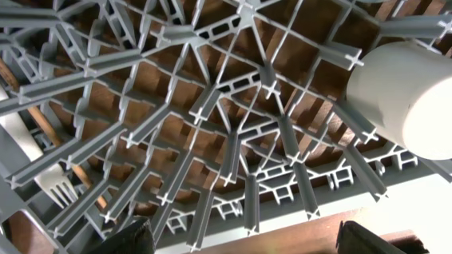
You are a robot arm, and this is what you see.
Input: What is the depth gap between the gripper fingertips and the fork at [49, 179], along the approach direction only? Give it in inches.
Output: 6.2
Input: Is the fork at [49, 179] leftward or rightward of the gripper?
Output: left
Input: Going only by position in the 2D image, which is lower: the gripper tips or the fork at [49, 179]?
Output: the gripper tips
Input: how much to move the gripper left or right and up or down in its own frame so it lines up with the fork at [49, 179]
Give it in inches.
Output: 8.3 to the left, 3.2 down
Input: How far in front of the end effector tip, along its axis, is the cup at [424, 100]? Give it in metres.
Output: 0.075
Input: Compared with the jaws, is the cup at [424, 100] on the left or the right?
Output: right
